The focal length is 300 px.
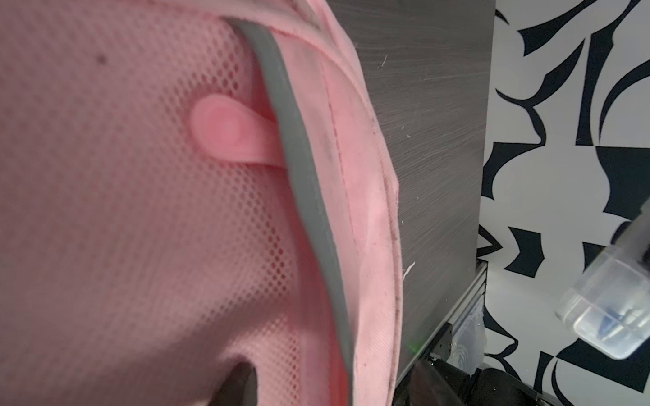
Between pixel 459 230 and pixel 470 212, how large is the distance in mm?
55

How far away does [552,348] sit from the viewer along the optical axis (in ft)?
2.088

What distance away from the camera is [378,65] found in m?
0.296

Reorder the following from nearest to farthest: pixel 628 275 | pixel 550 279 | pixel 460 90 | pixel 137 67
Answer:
pixel 137 67 → pixel 628 275 → pixel 460 90 → pixel 550 279

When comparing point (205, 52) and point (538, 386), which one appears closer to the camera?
point (205, 52)

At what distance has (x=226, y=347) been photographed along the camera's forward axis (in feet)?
0.306

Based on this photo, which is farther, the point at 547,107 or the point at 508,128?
the point at 508,128

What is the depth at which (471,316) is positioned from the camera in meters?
0.645

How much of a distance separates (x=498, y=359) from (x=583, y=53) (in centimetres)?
63.2

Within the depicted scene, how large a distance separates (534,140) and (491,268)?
27.7 centimetres

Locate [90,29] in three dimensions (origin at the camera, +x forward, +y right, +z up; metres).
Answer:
(0.058, -0.044, 0.030)

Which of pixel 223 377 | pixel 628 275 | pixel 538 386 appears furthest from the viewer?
pixel 538 386

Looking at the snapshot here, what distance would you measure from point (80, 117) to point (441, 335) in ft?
1.887

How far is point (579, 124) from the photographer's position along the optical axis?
51.2 centimetres

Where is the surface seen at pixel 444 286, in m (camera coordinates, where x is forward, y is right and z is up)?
(0.520, 0.208, -0.137)

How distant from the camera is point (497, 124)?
0.598 metres

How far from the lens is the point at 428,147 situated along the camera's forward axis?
39.7 centimetres

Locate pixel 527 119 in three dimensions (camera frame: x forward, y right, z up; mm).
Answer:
(562, 378, 146)

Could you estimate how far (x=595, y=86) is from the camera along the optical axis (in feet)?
1.597

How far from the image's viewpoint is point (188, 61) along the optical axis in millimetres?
67

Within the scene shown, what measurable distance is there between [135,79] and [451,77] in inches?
17.17

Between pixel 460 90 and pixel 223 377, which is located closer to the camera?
pixel 223 377

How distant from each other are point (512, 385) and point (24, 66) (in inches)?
20.32
